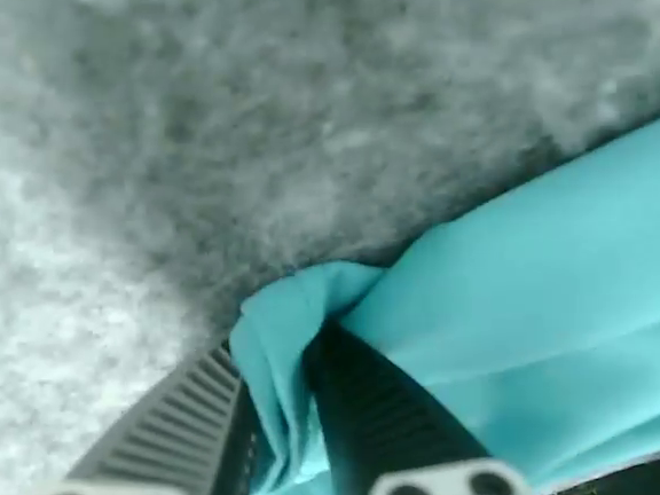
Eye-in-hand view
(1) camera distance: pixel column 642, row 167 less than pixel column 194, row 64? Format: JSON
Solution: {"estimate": false}
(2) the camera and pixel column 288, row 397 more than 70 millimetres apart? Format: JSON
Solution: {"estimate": true}
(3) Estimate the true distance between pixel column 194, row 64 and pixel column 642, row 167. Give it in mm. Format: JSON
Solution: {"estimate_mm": 89}
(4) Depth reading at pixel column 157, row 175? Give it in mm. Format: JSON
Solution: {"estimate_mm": 98}
